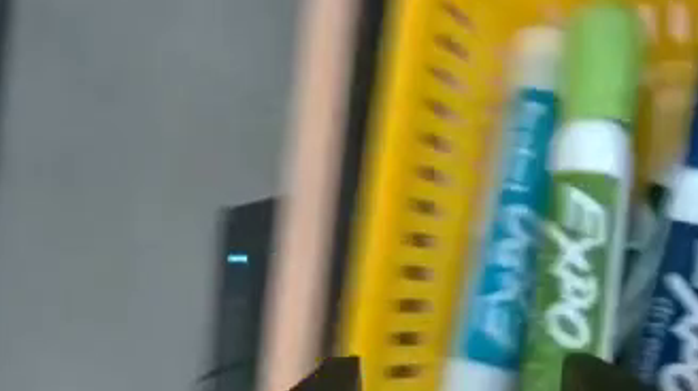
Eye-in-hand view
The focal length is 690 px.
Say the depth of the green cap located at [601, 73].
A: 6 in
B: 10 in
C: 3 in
A
